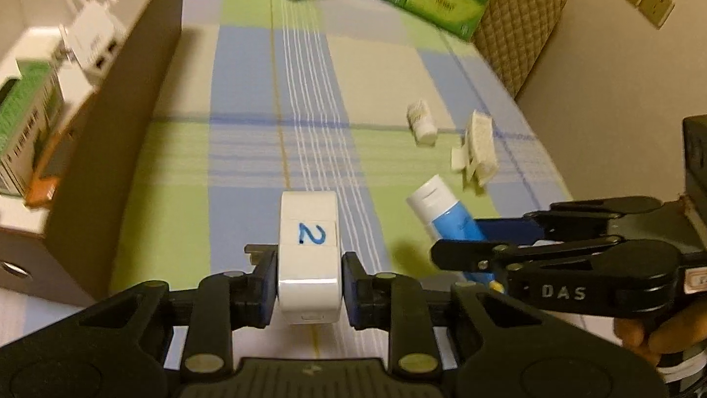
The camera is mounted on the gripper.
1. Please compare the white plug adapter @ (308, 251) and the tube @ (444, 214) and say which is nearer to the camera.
the white plug adapter
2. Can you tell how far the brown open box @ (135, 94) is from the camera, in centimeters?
approximately 26.3 centimeters
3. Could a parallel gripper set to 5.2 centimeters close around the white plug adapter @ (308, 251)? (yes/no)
yes
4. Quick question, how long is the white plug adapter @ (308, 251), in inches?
approximately 2.1 inches
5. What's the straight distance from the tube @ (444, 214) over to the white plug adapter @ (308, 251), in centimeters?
approximately 12.4 centimeters
